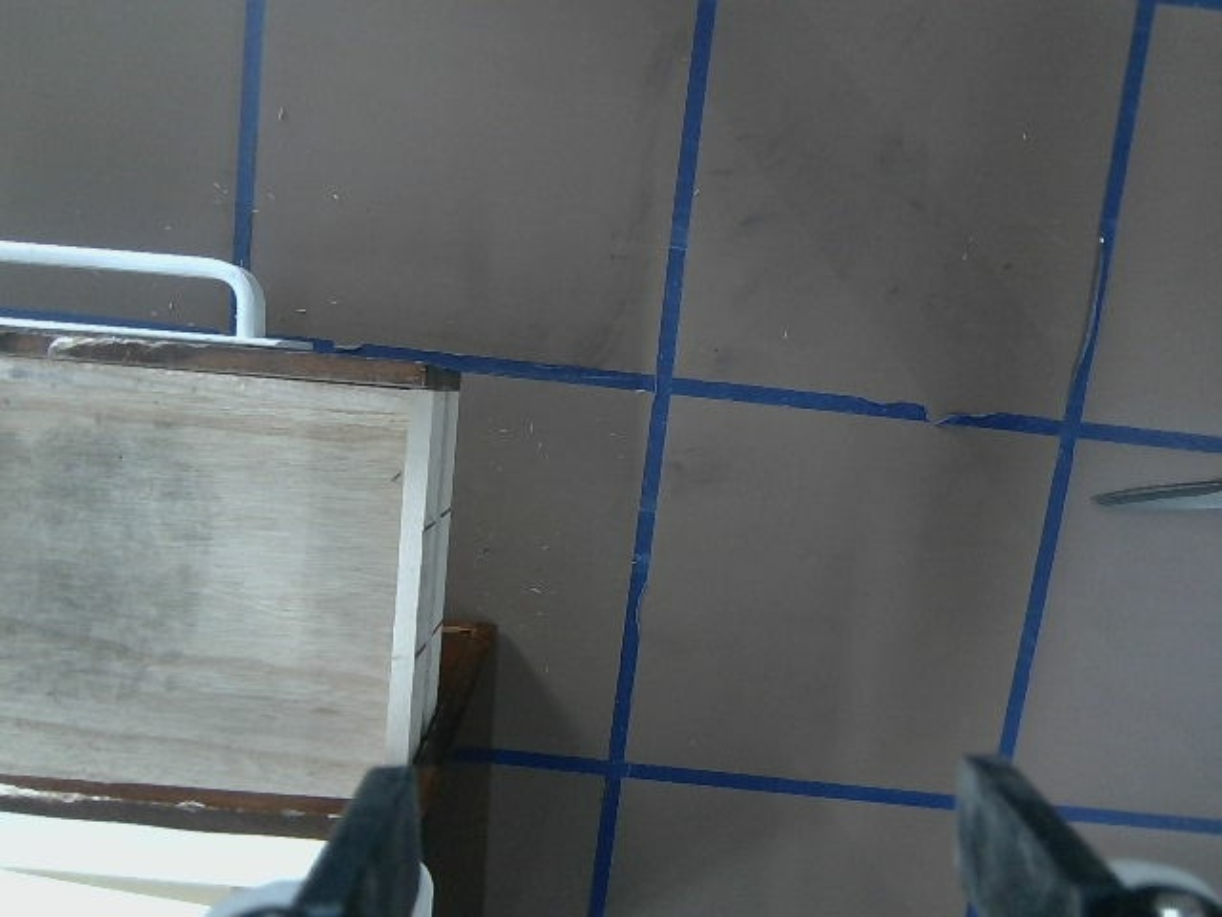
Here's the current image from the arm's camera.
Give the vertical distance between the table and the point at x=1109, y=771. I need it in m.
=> 0.000
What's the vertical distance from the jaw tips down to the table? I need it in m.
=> 0.360
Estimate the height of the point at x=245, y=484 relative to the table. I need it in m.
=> 0.120
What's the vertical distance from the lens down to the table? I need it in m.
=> 0.510
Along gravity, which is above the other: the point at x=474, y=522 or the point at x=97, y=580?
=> point at x=97, y=580
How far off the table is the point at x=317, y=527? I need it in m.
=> 0.121
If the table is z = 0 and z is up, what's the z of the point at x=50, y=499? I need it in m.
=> 0.121
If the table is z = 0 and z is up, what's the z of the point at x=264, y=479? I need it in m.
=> 0.120
